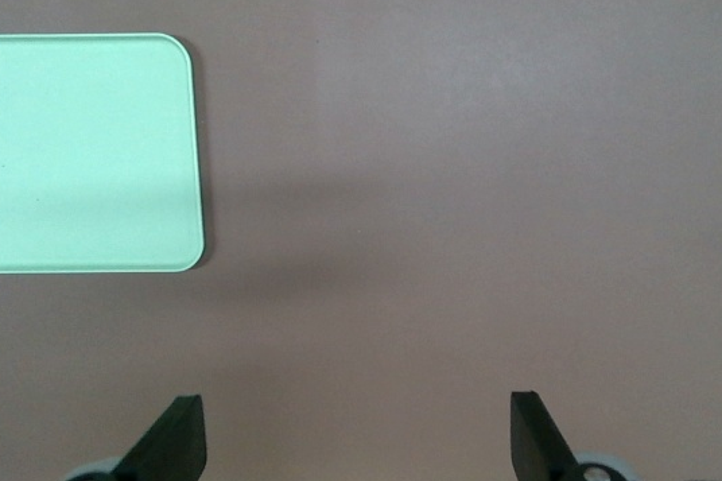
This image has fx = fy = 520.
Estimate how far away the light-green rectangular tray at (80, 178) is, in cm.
58.8
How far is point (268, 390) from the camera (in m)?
0.639
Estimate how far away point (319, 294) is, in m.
0.618
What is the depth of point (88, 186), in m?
0.591
